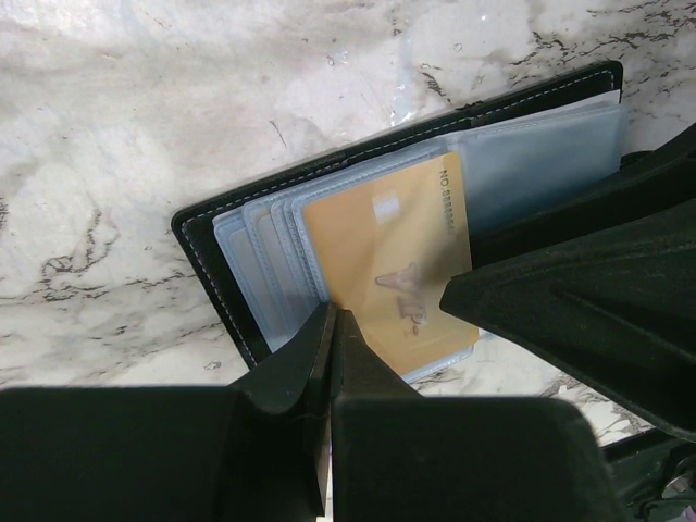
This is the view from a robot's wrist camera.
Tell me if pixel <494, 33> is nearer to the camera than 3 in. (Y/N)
N
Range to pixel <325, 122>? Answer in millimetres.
132 mm
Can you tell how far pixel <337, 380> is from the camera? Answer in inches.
3.3 in
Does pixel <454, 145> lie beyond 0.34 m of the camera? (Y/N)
N
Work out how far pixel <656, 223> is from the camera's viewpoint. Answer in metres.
0.108 m
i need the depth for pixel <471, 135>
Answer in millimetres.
143 mm
